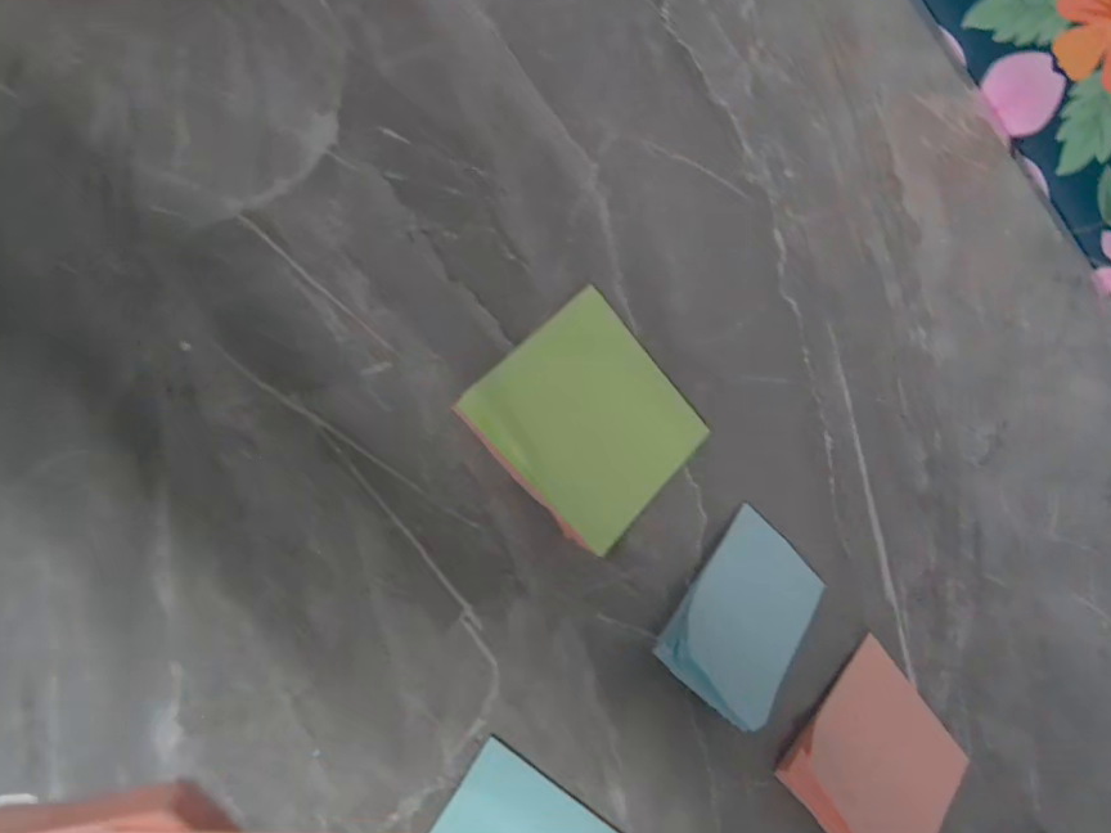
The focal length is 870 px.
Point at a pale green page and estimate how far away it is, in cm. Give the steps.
Pixel: (578, 410)
Edge pixels: (520, 344), (658, 490)
Apparent span = sqrt((658 - 520)^2 + (490 - 344)^2) = 201 px
Real span: about 7.6 cm
Depth = focal length * real span / apparent span = 870 * 7.6 / 201 = 32.9 cm
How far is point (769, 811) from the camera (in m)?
0.355
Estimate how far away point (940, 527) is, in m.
0.420
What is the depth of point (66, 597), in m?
0.262
